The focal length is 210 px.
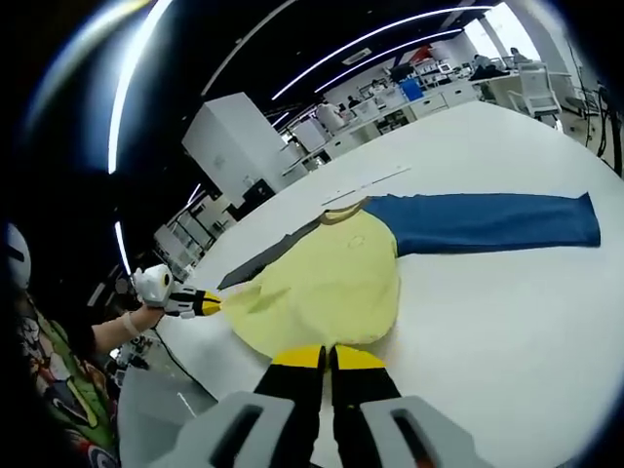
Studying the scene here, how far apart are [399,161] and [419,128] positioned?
0.34 m

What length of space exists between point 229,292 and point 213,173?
305.8 cm

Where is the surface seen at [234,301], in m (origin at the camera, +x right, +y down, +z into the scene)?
(-0.173, 0.106, 0.363)

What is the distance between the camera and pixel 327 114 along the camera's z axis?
10.588ft

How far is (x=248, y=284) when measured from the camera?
1.673ft

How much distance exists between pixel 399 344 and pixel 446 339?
47 mm

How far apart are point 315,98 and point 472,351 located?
23.405 ft

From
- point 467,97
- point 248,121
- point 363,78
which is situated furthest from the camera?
point 363,78

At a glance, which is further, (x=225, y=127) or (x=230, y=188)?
(x=230, y=188)

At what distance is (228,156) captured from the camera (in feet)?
8.45

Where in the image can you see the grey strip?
(268, 255)

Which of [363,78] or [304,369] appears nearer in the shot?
[304,369]

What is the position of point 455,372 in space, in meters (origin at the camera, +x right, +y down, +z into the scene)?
(0.108, 0.103, 0.119)

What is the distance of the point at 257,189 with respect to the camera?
259.4 centimetres

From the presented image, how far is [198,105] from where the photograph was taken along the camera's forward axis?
222.4 centimetres

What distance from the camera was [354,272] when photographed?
0.935 ft

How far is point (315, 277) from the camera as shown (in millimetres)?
325

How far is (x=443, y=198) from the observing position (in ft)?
0.96
